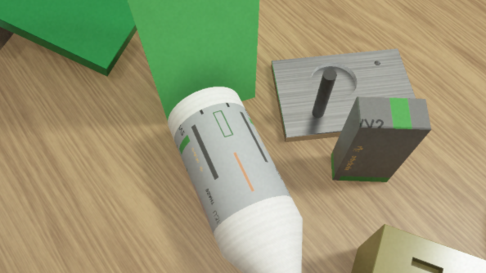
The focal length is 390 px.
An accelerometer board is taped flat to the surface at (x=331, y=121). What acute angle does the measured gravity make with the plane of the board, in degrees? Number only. 90
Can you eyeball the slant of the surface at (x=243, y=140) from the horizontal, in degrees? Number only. 25
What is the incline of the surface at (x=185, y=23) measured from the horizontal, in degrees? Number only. 90
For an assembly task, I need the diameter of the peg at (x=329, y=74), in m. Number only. 0.01
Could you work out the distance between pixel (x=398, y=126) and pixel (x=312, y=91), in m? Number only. 0.11
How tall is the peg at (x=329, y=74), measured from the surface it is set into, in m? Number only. 0.05
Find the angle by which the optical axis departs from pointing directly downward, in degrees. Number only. 30
